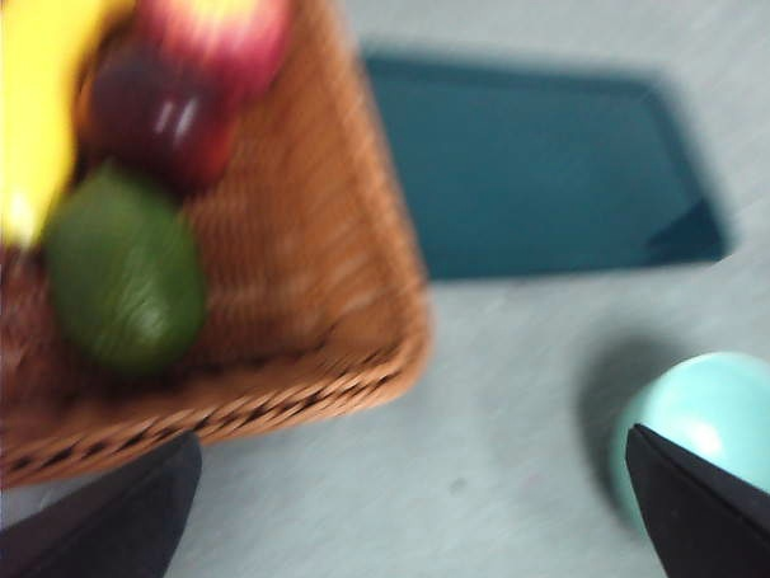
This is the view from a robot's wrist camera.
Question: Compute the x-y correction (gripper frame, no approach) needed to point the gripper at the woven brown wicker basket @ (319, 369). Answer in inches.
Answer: 1.7 inches to the left and 1.8 inches down

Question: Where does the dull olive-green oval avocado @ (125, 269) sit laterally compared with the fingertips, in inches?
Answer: 4.5 inches to the left

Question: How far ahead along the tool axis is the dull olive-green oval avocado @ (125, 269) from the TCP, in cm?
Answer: roughly 11.0 centimetres

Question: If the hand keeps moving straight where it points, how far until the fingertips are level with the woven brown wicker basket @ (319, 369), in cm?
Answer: roughly 12.4 centimetres

